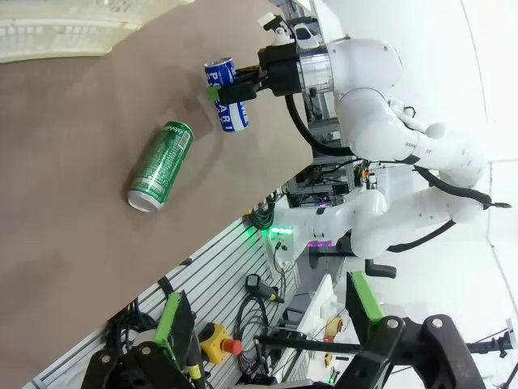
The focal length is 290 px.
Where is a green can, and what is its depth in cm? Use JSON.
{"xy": [161, 164], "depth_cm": 38.3}
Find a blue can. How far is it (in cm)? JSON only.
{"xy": [233, 117], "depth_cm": 53.0}
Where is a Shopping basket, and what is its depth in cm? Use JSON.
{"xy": [74, 36], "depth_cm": 24.4}
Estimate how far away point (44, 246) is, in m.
0.268
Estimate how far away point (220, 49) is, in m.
0.591
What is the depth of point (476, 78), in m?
2.970
